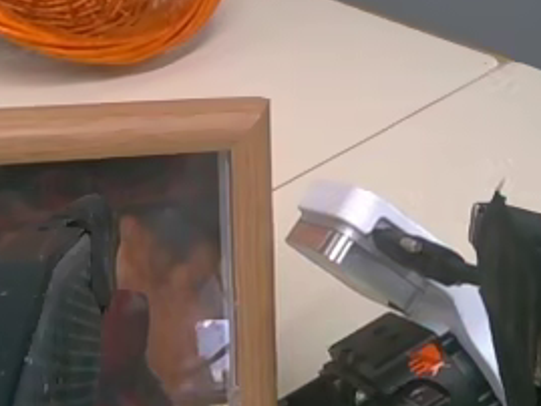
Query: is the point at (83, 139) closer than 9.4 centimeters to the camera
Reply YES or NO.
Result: NO
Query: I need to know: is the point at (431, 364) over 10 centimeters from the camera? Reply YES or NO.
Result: YES
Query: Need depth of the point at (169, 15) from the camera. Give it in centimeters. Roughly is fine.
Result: ~67 centimeters
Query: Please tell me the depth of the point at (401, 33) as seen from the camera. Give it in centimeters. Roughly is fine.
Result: ~75 centimeters
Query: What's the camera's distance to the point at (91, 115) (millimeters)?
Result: ~224 millimeters
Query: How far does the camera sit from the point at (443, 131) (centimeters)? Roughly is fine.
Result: ~59 centimeters
